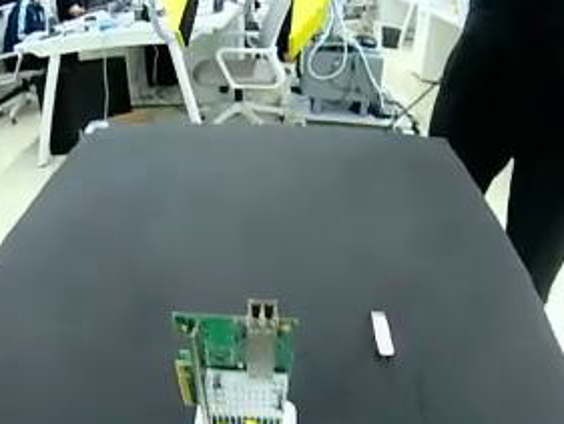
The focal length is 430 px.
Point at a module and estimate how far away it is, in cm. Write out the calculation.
Location: (237, 356)
Edges: (177, 357), (291, 367)
Size in pixels = √((291 - 177)² + (367 - 357)²) = 114 px
Real size ≈ 6.5 cm
Depth = focal length · real size / size in pixels = 430 · 6.5 / 114 = 24.5 cm
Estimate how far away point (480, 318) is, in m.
0.39
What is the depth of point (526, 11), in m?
0.55
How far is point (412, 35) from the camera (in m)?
4.23
